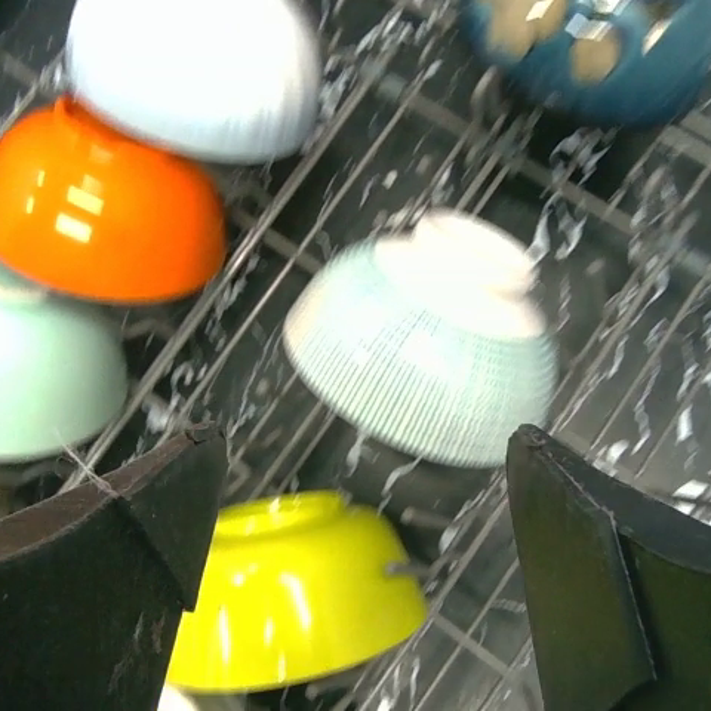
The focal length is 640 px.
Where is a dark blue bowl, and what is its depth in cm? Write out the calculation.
Position in the image: (640, 97)
Edges: (488, 63), (710, 63)
Size in the image = 710 - 488 = 222 px
Real size ≈ 9.3 cm
Distance = focal length × real size / size in the image = 640 × 9.3 / 222 = 26.8 cm
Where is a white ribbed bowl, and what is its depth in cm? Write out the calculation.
Position in the image: (196, 73)
Edges: (70, 82), (320, 82)
Size in the image = 320 - 70 = 250 px
Real size ≈ 10.9 cm
Distance = focal length × real size / size in the image = 640 × 10.9 / 250 = 27.9 cm
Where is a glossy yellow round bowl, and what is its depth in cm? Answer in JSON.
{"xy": [308, 608], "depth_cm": 22.2}
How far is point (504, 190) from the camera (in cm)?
38.0
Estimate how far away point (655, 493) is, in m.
0.345
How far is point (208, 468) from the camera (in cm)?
13.7
